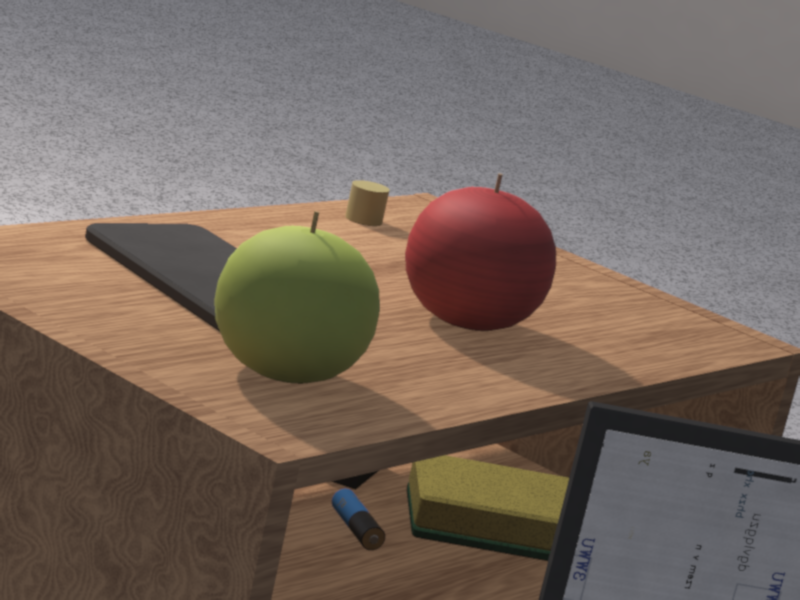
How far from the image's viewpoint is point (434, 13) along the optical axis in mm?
4869

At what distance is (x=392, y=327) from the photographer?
107.0 cm

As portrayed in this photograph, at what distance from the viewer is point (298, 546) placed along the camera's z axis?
1109 mm

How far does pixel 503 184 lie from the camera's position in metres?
3.308

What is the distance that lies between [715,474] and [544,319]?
26.5 cm

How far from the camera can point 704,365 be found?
44.23 inches

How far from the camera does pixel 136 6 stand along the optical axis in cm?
412.9

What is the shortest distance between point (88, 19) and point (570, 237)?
4.120 ft

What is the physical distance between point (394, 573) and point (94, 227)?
0.801 feet

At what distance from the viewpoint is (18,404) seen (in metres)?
0.963

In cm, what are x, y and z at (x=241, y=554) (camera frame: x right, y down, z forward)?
(-6.7, 10.8, 87.5)

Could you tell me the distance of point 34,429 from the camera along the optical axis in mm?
957

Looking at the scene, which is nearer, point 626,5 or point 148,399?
point 148,399

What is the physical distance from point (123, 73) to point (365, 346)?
2627mm

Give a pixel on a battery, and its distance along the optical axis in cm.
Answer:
(358, 519), 113.0 cm

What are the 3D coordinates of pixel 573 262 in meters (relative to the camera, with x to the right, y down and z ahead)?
(0.107, -0.023, 1.275)

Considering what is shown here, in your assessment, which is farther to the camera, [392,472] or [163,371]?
[392,472]

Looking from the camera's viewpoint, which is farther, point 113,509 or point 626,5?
point 626,5
